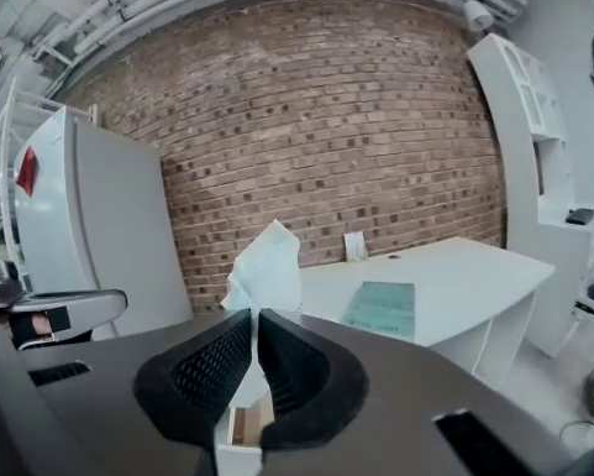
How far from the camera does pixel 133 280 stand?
0.526 metres

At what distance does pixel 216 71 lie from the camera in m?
0.712

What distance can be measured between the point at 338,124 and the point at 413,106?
464 millimetres

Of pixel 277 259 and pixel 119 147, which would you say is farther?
pixel 119 147

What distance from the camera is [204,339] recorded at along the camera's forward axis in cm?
7.2

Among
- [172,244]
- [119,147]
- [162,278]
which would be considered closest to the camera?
[119,147]

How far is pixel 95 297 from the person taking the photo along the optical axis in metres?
0.101

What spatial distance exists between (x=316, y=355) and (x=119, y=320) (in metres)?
0.716

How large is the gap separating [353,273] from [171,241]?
2.856 feet

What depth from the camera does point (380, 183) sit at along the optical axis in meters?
0.901

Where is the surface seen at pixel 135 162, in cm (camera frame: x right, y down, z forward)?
(-66.7, -31.0, 55.9)

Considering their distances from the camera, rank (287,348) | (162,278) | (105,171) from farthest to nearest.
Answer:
(162,278) > (105,171) > (287,348)

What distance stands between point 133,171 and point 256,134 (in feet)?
1.934

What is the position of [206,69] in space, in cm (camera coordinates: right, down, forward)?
(-45.4, -91.9, 70.4)

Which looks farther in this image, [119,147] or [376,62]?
[376,62]

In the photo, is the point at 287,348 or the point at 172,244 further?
the point at 172,244

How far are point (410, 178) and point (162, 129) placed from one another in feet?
4.492

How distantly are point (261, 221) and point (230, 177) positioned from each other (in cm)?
27.1

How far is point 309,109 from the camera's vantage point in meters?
0.804

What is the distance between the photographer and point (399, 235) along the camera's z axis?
0.958 metres

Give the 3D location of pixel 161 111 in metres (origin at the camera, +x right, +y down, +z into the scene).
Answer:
(-0.737, -0.705, 0.727)

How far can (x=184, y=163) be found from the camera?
0.807m

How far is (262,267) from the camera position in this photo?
0.114 metres
